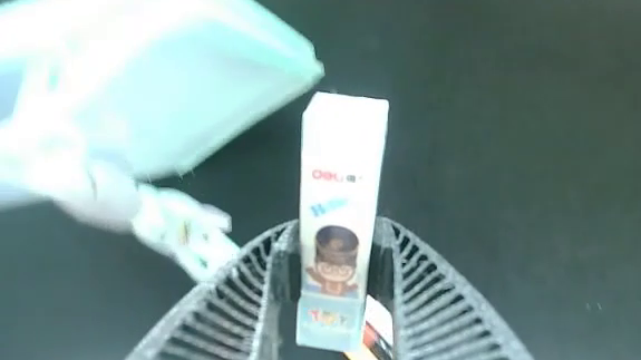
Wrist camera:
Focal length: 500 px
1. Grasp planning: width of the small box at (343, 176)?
about 0.018 meters
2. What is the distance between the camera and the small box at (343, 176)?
about 0.117 meters
